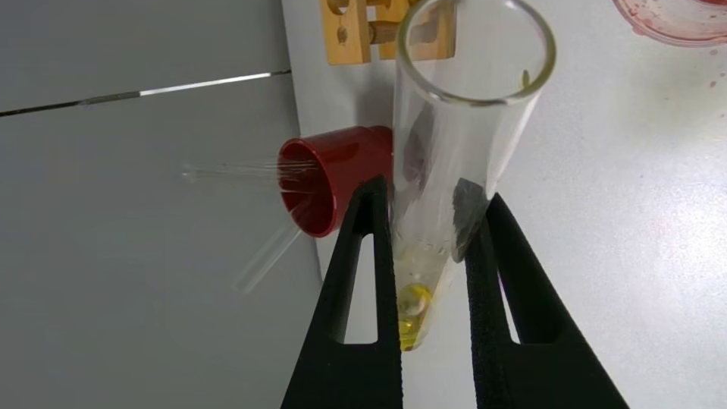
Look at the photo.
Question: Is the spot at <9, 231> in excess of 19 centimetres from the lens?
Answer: Yes

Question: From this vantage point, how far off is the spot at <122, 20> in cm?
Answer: Looks like 42.1 centimetres.

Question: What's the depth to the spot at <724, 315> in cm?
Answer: Roughly 26.3 centimetres.

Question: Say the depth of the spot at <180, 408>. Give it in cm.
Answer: 52.2 centimetres.

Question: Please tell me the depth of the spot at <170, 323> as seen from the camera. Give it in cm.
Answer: The spot at <170, 323> sits about 50.0 centimetres away.

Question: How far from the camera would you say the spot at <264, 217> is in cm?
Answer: I'd estimate 54.5 centimetres.

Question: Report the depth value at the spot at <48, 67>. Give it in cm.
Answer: 39.7 centimetres, roughly.

